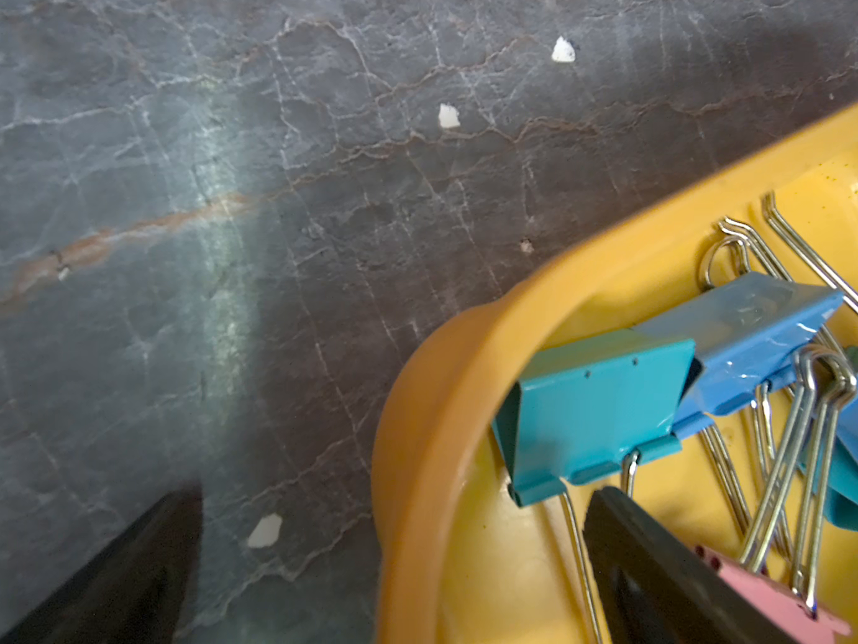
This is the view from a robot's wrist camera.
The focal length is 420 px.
From one end to the other, the blue clip at pixel (592, 398) is roughly 5.2 centimetres.
The real width of the blue clip at pixel (592, 398) is roughly 3.5 centimetres.
The blue clip at pixel (592, 398) and the pink clip at pixel (770, 595) sit about 7.7 centimetres from each other.
The estimated depth of the pink clip at pixel (770, 595) from the camera is 11.2 centimetres.
Measured from the camera, the blue clip at pixel (592, 398) is 9.9 centimetres away.
